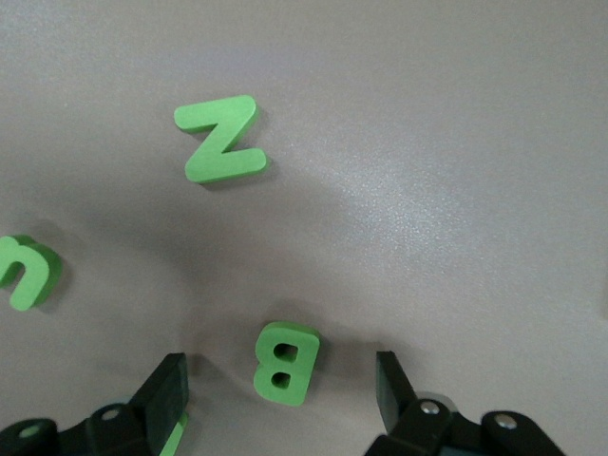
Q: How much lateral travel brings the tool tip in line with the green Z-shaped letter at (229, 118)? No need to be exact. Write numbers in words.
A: Left: two centimetres.
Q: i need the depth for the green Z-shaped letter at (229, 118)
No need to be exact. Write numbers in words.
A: Fourteen centimetres.
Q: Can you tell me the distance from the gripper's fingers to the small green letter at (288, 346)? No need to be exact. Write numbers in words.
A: Two centimetres.
